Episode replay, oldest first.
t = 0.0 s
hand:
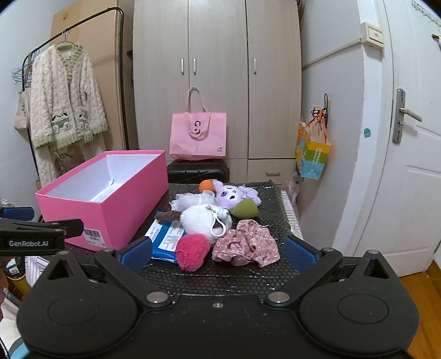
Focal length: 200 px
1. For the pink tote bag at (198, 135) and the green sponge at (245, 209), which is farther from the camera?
pink tote bag
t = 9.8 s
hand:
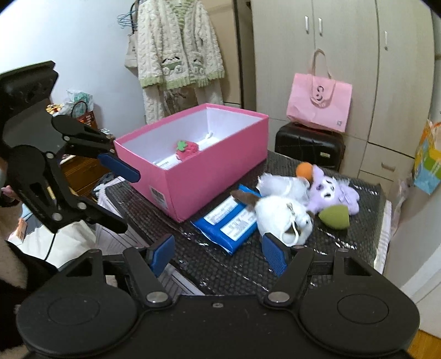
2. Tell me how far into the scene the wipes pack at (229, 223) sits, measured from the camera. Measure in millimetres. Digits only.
321
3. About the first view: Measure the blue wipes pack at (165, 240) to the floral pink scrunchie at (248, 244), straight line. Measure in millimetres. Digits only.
145
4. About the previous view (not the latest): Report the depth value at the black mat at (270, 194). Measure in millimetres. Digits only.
504
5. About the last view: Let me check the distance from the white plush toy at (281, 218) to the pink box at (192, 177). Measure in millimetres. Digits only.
149
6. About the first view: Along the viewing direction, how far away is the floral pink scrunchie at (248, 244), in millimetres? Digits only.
302
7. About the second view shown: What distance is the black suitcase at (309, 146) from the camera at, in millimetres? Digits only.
912
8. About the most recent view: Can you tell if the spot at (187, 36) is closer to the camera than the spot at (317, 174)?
no
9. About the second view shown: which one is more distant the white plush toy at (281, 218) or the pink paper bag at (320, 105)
pink paper bag
